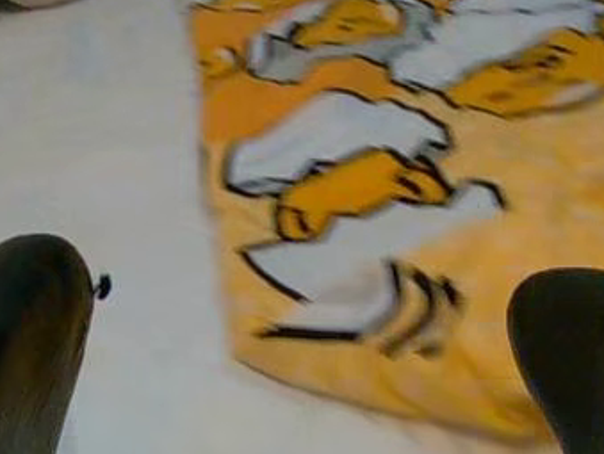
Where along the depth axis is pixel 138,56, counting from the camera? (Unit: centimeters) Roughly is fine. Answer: around 74 centimeters
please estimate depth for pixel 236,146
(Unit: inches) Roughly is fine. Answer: around 20 inches
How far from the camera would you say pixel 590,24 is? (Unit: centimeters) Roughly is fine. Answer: around 55 centimeters
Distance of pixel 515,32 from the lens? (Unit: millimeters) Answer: around 568 millimeters
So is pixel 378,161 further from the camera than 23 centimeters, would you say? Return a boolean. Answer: true
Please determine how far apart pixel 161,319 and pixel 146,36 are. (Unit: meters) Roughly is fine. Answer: around 0.49 meters
